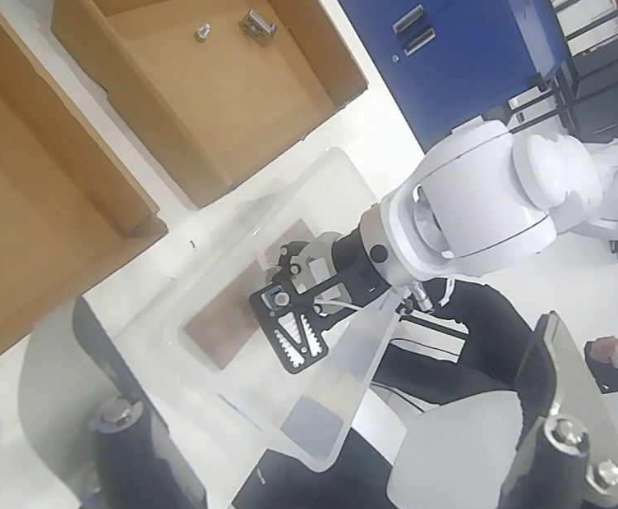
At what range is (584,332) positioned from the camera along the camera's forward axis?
10.884 ft

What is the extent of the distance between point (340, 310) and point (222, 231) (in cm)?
17.3

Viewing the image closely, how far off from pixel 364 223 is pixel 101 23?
275 mm

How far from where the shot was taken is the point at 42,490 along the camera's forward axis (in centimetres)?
29.2

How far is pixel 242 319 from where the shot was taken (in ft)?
1.440

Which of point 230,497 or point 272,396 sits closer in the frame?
point 230,497

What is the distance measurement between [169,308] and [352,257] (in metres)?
0.190

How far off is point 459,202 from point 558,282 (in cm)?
353.1

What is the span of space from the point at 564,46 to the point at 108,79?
169.5 centimetres

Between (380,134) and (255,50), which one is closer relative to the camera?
(255,50)

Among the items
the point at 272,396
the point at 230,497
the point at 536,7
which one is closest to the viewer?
the point at 230,497

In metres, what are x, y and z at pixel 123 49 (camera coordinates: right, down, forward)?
(-0.156, -0.172, 0.360)

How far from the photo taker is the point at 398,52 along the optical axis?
131.0 cm

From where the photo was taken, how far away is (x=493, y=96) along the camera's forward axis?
1.199 m

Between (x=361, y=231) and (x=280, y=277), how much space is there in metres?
0.080

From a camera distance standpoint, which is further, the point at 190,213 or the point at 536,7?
the point at 536,7

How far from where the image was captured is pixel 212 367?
0.403m

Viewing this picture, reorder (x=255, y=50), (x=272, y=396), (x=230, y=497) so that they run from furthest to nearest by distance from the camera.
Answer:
(x=255, y=50), (x=272, y=396), (x=230, y=497)

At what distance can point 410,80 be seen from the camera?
133.5cm

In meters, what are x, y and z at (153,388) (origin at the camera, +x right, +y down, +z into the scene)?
(-0.144, 0.124, 0.364)

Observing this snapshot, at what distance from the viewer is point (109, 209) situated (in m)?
0.370

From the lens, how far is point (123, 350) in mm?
358

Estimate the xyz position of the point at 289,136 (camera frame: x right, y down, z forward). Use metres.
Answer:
(-0.025, -0.158, 0.555)
